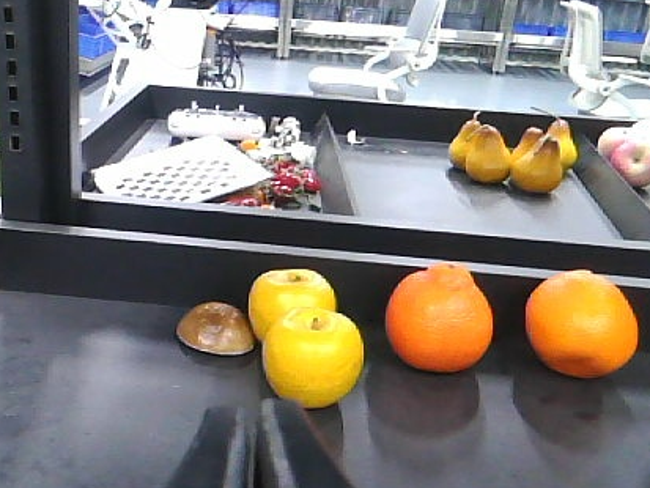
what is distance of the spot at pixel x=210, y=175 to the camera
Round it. around 1.16 metres
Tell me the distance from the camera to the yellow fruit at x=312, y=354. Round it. around 0.65 metres
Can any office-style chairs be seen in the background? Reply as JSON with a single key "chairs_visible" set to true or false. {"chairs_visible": true}
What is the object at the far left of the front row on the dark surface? A brown, shiny, dome-shaped item
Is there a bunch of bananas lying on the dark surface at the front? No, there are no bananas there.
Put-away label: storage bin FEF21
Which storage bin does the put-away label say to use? Bin FEF21
